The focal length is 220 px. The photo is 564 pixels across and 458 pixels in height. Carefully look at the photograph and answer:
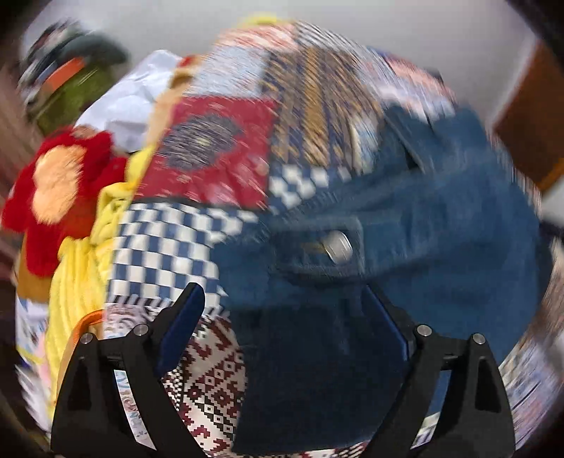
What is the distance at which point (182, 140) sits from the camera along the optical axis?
254 mm

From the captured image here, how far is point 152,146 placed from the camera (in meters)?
0.252

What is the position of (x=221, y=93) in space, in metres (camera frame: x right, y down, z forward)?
(-0.100, -0.218, 0.298)

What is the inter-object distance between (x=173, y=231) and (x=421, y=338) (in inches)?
8.18

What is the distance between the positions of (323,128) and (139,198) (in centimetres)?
22.7

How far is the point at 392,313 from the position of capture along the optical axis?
80 millimetres

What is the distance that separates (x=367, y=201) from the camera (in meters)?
0.193

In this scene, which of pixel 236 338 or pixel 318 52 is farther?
pixel 318 52

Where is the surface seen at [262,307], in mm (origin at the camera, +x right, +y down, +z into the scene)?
(-18, 71, 182)

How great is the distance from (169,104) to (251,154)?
22.1 cm

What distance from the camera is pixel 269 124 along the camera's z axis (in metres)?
0.262

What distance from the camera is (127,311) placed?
0.486 ft

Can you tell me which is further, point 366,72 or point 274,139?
point 366,72

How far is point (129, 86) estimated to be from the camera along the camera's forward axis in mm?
429

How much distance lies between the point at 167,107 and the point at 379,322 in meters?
0.410

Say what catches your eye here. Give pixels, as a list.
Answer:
- button [338, 246]
- jacket [423, 229]

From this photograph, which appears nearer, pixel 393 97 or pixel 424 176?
pixel 424 176

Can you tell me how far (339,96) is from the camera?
29.6cm
